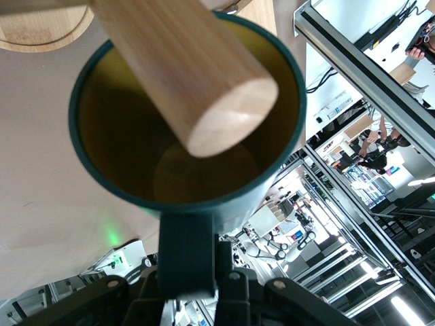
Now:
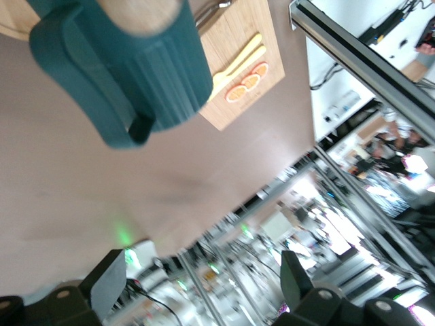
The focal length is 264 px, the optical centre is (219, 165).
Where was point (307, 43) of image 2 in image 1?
[307, 48]
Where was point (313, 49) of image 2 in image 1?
[312, 54]
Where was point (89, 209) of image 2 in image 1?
[79, 215]
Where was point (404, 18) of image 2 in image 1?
[399, 24]
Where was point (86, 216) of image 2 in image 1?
[76, 221]
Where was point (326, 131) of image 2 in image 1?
[317, 130]
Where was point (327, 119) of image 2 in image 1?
[318, 119]
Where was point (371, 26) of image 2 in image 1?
[368, 32]
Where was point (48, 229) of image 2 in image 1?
[35, 236]
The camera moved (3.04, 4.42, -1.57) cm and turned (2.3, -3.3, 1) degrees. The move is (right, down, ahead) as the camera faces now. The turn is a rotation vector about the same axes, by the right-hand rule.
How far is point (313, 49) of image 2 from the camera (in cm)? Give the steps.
Match in image 1: (312, 54)
Lens distortion: small
With the camera's turn undone = (312, 54) rotated by (-2.3, 3.3, -1) degrees = (326, 62)
Parallax in x = 326 − 313 = 13 px
Pixels from centre = 326 − 219 = 107 px
Depth = (focal length × move right − pixels from centre × move ahead) ÷ parallax = (264 × 3.04 − 107 × (-1.57)) ÷ 13 = (802.56 − (-167.99)) ÷ 13 = 970.55 ÷ 13 = 74.7 cm
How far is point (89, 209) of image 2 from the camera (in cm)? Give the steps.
Match in image 1: (79, 215)
Lens distortion: small
With the camera's turn undone = (79, 215) rotated by (-2.3, 3.3, -1) degrees = (98, 227)
Parallax in y = 227 − 209 = 18 px
Pixels from centre = 227 − 165 = 62 px
Depth = (focal length × move down − pixels from centre × move ahead) ÷ parallax = (264 × 4.42 − 62 × (-1.57)) ÷ 18 = (1166.88 − (-97.34)) ÷ 18 = 1264.22 ÷ 18 = 70.2 cm
